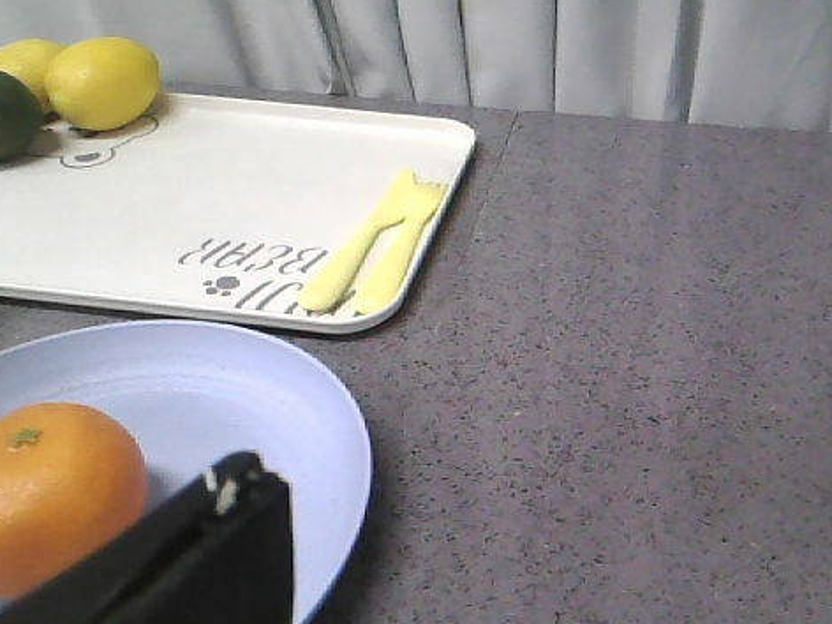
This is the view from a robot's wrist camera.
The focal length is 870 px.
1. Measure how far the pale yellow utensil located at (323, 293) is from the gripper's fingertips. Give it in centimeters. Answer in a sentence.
The pale yellow utensil located at (323, 293) is located 39.9cm from the end effector's fingertips.
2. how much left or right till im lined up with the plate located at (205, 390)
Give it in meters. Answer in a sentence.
To line the gripper up with the plate located at (205, 390), it needs to move 0.170m to the left.
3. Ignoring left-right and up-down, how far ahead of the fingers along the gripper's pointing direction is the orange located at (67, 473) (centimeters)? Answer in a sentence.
Depth-wise, along the approach, the orange located at (67, 473) lies in front of the fingers by 16.9cm.
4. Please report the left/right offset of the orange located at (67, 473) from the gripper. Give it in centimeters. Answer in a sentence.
The side-to-side move that centers the gripper on the orange located at (67, 473) is 17.5cm to the left.
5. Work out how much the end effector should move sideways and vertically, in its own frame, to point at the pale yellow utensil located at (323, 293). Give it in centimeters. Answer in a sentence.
The sideways and vertical offset from the gripper's axis to the pale yellow utensil located at (323, 293) is 13.2cm to the left and 11.5cm down.
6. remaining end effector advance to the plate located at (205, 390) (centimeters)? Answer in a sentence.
In the gripper's forward direction, the gap from the tips to the plate located at (205, 390) measures 27.5cm.
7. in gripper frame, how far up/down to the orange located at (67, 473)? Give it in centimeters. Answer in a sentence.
The TCP, moving up or down in the end effector's frame to center on the orange located at (67, 473), needs to go 10.8cm down.
